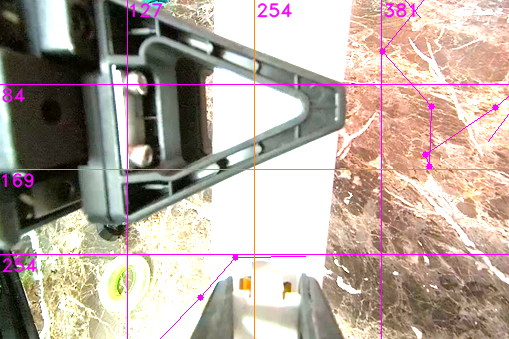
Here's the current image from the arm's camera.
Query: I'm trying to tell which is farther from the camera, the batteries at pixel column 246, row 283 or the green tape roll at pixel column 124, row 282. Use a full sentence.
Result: Ranking the batteries at pixel column 246, row 283 and the green tape roll at pixel column 124, row 282 by depth, the farther comes out as the green tape roll.
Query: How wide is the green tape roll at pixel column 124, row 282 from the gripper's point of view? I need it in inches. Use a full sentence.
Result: The estimated width of the green tape roll at pixel column 124, row 282 is 2.1 inches.
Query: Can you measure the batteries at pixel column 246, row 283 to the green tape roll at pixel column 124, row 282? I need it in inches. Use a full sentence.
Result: Going straight from the batteries at pixel column 246, row 283 to the green tape roll at pixel column 124, row 282 covers 9.7 inches.
